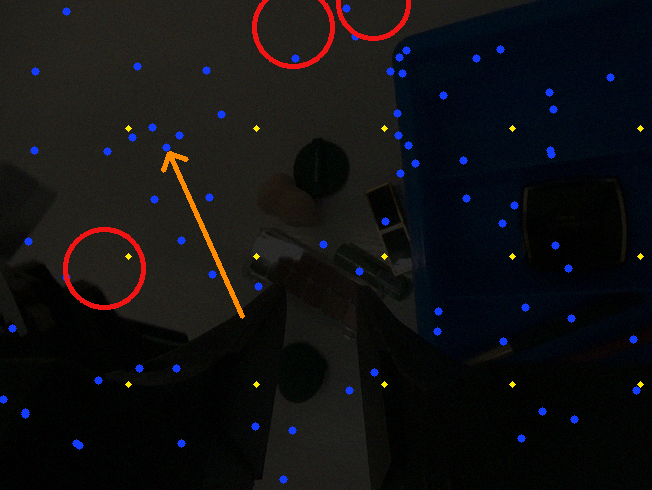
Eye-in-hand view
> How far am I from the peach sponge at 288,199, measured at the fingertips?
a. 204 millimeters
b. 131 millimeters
a
